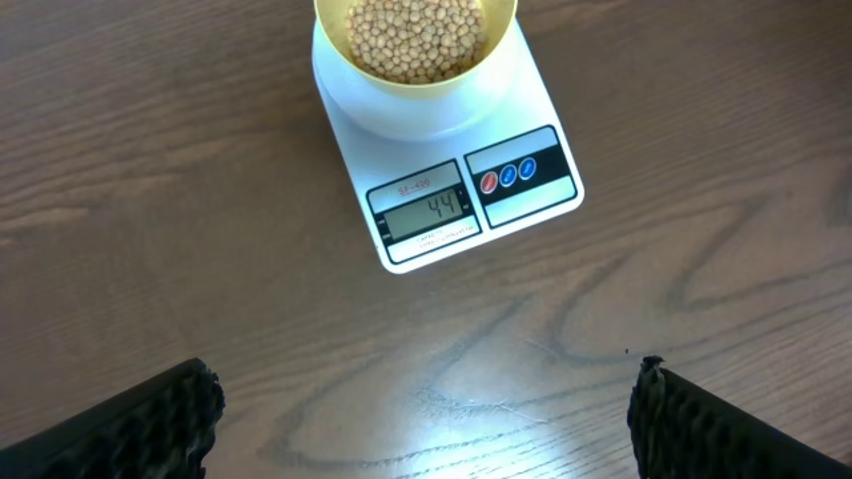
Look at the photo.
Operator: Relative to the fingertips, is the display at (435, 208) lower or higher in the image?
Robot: The display at (435, 208) is higher in the image.
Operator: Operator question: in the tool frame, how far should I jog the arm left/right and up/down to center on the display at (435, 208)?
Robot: Move 0.5 centimeters right and 4.1 centimeters down.
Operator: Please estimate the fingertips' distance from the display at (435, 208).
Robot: Around 21.5 centimeters, I'd say.
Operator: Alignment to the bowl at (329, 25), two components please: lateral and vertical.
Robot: Jog 6.0 centimeters left and 7.4 centimeters up.
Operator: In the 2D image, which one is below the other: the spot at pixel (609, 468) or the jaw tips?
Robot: In the 2D image, the spot at pixel (609, 468) is below the jaw tips.
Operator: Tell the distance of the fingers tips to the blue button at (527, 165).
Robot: I'd put it at 23.7 centimeters.
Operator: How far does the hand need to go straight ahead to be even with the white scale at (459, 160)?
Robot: Estimated 22.6 centimeters.
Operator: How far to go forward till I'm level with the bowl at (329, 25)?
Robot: Approximately 22.0 centimeters.
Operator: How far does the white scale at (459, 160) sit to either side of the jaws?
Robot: Around 2.2 centimeters right.
